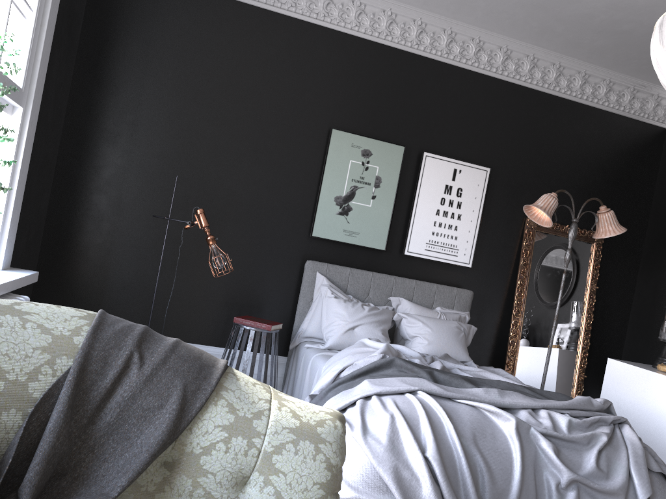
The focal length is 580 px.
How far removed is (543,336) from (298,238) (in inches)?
112

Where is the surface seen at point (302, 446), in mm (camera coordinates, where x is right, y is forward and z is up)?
(-80, 1490, -480)

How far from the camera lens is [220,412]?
1.46 metres

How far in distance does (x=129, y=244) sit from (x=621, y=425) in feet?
13.6

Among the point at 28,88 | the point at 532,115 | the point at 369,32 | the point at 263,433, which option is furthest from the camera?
the point at 532,115

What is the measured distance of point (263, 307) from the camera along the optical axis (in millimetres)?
5533

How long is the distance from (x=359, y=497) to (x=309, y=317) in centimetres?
264

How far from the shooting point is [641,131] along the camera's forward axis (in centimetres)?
649

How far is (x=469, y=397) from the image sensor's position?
135 inches

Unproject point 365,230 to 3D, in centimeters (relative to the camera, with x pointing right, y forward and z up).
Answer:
(32, 569, 30)

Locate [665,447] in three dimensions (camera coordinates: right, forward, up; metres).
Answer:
(2.92, 5.08, -1.65)

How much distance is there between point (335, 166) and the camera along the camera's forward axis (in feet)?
18.3

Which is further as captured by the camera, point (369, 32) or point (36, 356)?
point (369, 32)

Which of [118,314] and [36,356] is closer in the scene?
[36,356]

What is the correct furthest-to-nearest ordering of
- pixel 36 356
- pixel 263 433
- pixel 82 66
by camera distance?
pixel 82 66
pixel 263 433
pixel 36 356

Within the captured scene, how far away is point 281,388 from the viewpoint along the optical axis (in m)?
5.58

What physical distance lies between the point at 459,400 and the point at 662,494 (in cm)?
127

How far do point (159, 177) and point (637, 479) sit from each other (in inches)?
170

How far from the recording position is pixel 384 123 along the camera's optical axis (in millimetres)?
5726

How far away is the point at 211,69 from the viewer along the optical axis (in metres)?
5.28

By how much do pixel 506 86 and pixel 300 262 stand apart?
285 cm

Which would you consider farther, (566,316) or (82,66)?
(566,316)

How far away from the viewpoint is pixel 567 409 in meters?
3.66
